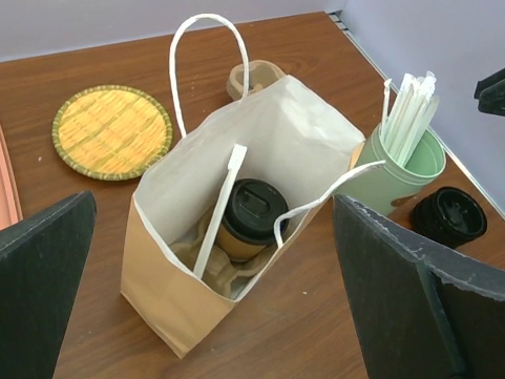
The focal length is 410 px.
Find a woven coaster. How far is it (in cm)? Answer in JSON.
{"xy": [112, 130], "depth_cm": 64.5}
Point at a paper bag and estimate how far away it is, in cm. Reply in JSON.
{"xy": [301, 142], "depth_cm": 45.8}
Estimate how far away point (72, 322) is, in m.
0.485
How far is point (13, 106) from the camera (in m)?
0.637
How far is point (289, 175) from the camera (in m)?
0.505
